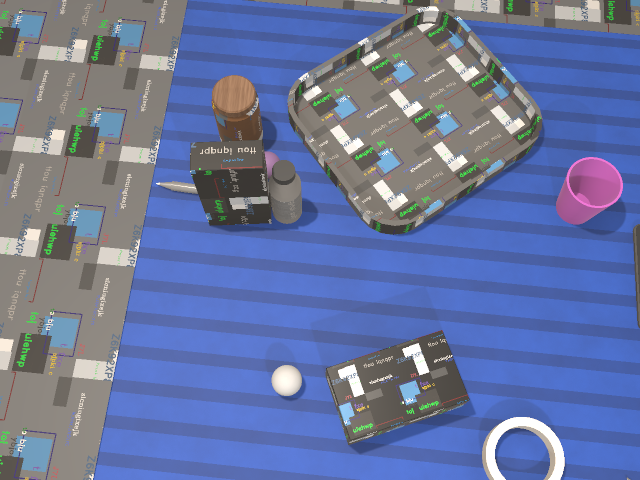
Operator: I'd like to know the distance between the spot at pixel (x=423, y=373) and the ball at (x=286, y=380). No need to be exact.
Robot: 17 cm
Operator: Which of the two, the spot at pixel (x=346, y=73) or the box at (x=396, y=387), is further from the camera?
Robot: The spot at pixel (x=346, y=73)
Operator: Depth estimate for the spot at pixel (x=140, y=181), please. No need to be exact.
Robot: 196 cm
Operator: Can you tell how far the spot at pixel (x=423, y=373) is from the camera? No need to be exact.
Robot: 96 cm
Operator: In this picture, how far from the camera is the cup at (x=588, y=188)? No need to be exact.
Robot: 109 cm
Operator: Which is nearer to us in this shot, the spot at pixel (x=96, y=219) or the spot at pixel (x=359, y=170)?
Robot: The spot at pixel (x=359, y=170)
Operator: how far apart the box at (x=396, y=387) and the cup at (x=588, y=188)
No need to be exact.
Robot: 41 cm
Operator: Do you think the ball at (x=286, y=380) or the spot at pixel (x=329, y=134) is closer to the camera?
Robot: The ball at (x=286, y=380)
